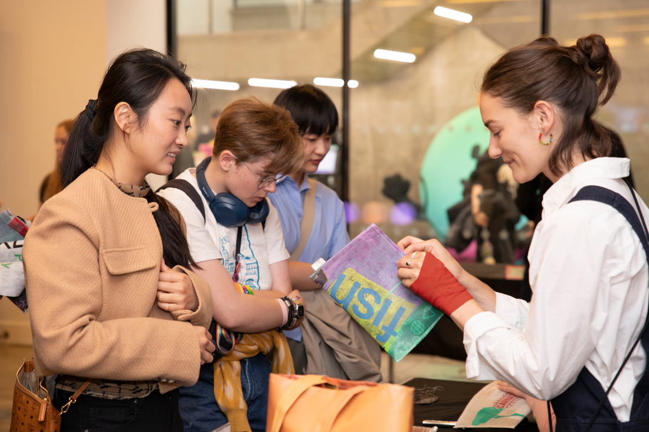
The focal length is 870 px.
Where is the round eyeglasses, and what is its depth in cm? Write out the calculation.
Position in the image: (264, 180)
Opposite edges: (241, 162), (276, 182)
Span in pixels = √((276 − 241)² + (182 − 162)²) = 40 px
Actual span ≈ 9.4 cm
Distance from the camera = focal length × actual span / span in pixels = 870 × 9.4 / 40 = 204.4 cm
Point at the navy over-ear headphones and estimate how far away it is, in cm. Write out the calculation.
Position in the image: (229, 204)
Opposite edges: (196, 180), (258, 223)
Span in pixels = √((258 − 196)² + (223 − 180)²) = 75 px
Actual span ≈ 17.3 cm
Distance from the camera = focal length × actual span / span in pixels = 870 × 17.3 / 75 = 200.7 cm
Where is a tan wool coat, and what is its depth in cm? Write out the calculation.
Position in the image: (106, 289)
Opposite edges: (58, 194), (161, 391)
Span in pixels = √((161 − 58)² + (391 − 194)²) = 222 px
Actual span ≈ 40.8 cm
Distance from the camera = focal length × actual span / span in pixels = 870 × 40.8 / 222 = 159.9 cm
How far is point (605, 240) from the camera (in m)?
1.543
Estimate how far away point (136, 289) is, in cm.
166.2
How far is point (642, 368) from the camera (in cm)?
160.3
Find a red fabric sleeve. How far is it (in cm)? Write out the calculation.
Position in the image: (439, 286)
Opposite edges: (421, 266), (459, 307)
Span in pixels = √((459 − 421)² + (307 − 266)²) = 56 px
Actual span ≈ 11.3 cm
Distance from the camera = focal length × actual span / span in pixels = 870 × 11.3 / 56 = 175.6 cm
